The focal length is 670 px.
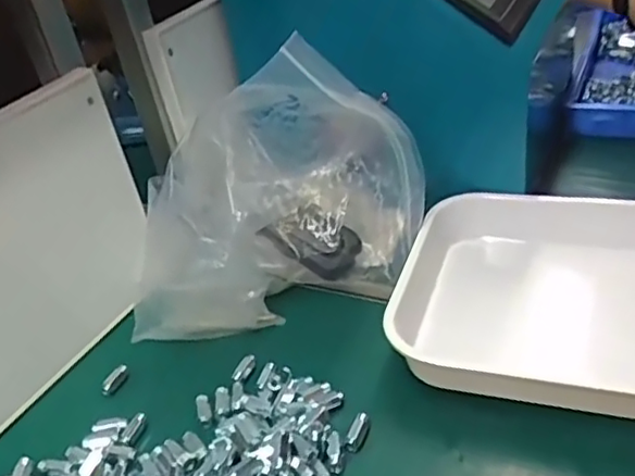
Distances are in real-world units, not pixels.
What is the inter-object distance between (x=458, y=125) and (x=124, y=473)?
0.514 metres

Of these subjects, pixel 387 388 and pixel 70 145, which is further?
pixel 70 145

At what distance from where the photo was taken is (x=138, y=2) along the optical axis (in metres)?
0.611

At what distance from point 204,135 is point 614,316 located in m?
0.428

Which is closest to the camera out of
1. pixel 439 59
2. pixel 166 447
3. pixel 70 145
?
pixel 166 447

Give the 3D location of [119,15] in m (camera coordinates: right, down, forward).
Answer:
(-0.182, -0.204, 0.611)

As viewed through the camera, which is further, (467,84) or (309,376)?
(467,84)

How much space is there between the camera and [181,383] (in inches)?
21.48

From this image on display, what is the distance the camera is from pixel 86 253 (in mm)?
636

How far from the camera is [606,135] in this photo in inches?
31.03

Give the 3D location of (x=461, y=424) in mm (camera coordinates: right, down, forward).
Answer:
(105, 135, 483)

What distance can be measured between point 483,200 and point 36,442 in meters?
0.434

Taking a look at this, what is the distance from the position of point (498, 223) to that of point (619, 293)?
0.415 feet

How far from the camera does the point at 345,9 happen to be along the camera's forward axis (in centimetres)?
64.9

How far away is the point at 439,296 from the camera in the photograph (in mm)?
653

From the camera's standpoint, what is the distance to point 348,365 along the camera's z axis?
0.529 metres

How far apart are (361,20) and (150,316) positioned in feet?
1.155

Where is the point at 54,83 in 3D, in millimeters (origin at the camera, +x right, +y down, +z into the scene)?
(-220, -130, 558)

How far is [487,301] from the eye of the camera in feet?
2.167

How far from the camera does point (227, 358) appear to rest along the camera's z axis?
55.6 cm

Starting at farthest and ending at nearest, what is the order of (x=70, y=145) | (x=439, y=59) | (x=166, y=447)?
(x=439, y=59) → (x=70, y=145) → (x=166, y=447)

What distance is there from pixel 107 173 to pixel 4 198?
90 millimetres
